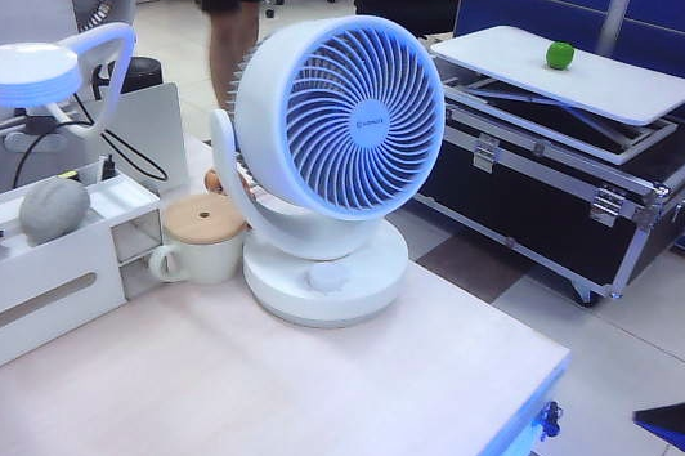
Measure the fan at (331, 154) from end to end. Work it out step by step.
Actual size ≈ 32.2 cm
Edges: (316, 20), (350, 322)
Size in pixels = √((350 - 316)² + (322 - 20)²) = 304 px
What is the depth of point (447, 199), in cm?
207.0
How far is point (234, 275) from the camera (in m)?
0.74
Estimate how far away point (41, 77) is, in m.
0.36
